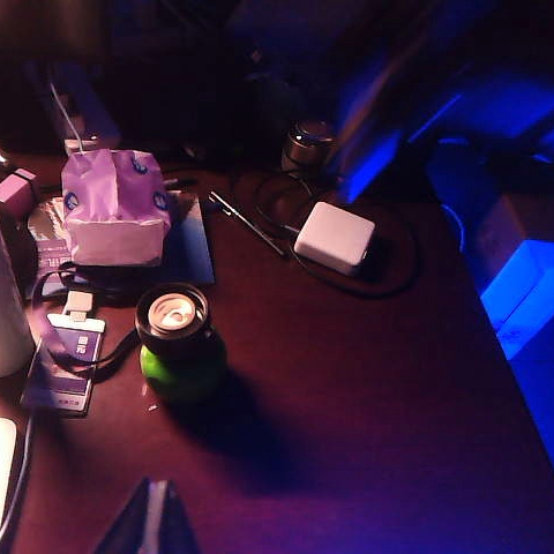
How far is the apple at 184,373 from where the fingertips are, in cm? Number only.
36.5

How far am I from the cap at 171,319, measured at the fingertips, in cm? Number only.
34.1

